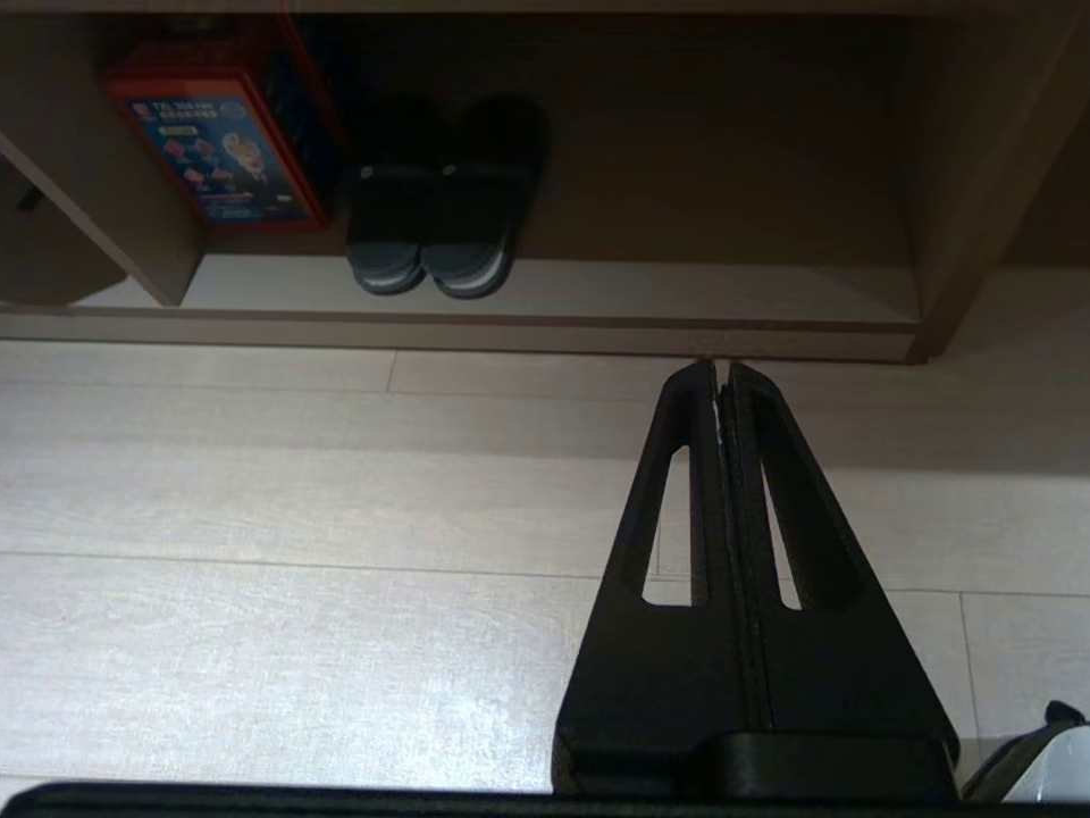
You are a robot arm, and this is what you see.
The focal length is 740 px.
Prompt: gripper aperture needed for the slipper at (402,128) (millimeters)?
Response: 94 mm

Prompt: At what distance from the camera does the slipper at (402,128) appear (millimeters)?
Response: 842 mm

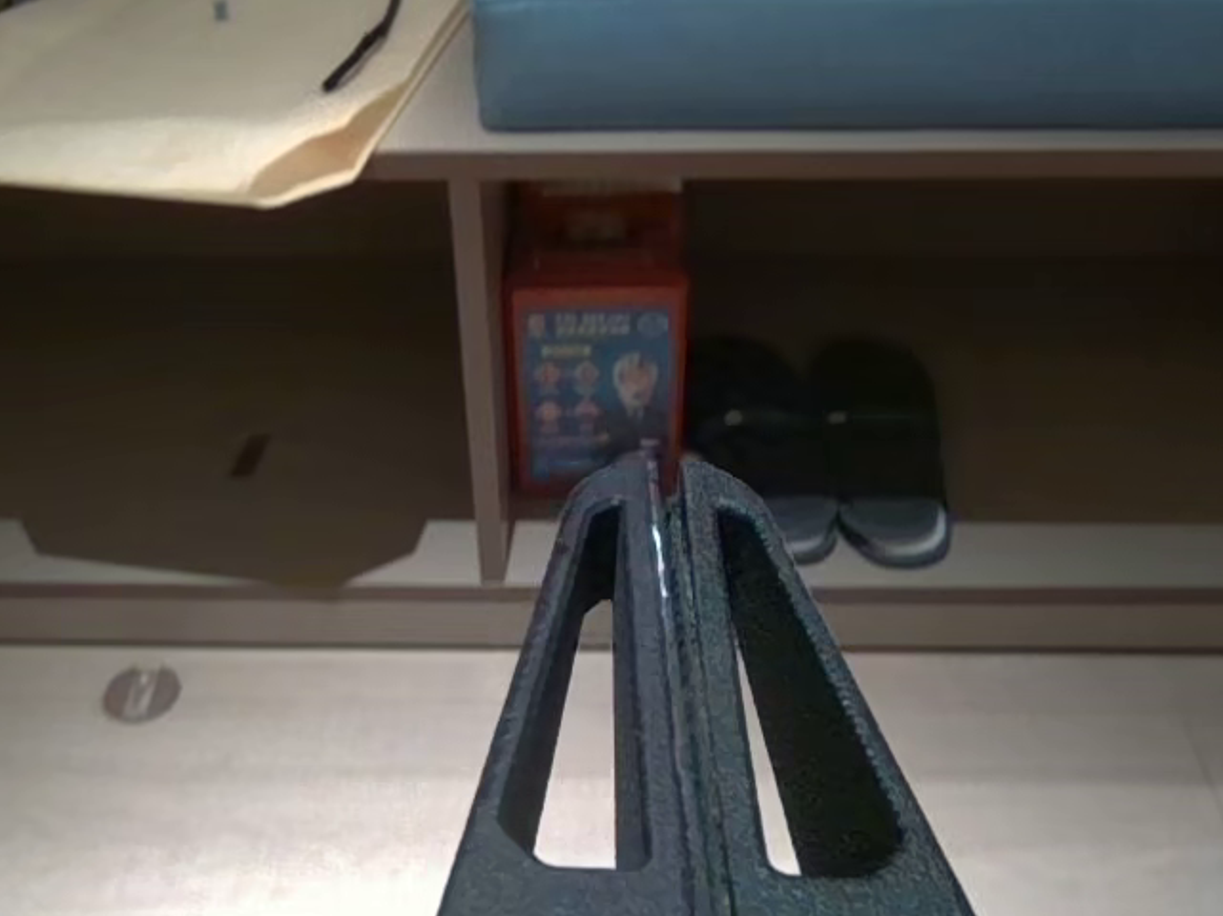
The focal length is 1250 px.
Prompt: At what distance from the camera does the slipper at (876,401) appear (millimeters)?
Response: 1057 mm

